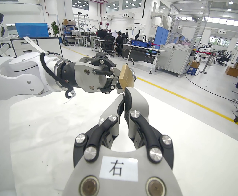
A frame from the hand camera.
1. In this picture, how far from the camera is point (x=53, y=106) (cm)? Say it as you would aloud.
Forty centimetres.
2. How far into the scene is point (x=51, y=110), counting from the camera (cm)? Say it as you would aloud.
Thirty-eight centimetres.
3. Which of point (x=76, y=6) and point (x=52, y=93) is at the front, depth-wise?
Point (x=52, y=93).
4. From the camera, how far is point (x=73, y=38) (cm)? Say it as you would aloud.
Five hundred seventy-nine centimetres.
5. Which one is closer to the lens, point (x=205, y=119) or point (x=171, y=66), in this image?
Point (x=205, y=119).
